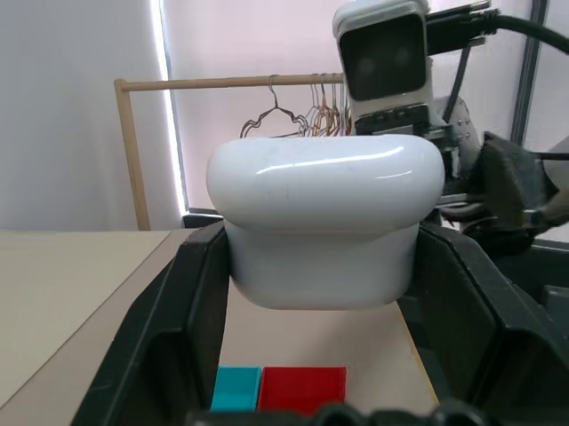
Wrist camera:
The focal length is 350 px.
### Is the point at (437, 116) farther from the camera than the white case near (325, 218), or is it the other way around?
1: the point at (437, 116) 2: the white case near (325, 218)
1

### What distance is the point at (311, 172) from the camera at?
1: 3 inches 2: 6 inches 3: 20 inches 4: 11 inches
1

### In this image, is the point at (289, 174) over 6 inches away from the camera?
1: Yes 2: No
2

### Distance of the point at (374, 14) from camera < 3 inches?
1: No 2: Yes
1

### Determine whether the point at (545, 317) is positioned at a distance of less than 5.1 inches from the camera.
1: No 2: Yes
2

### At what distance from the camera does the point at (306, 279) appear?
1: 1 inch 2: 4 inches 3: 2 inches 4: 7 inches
2

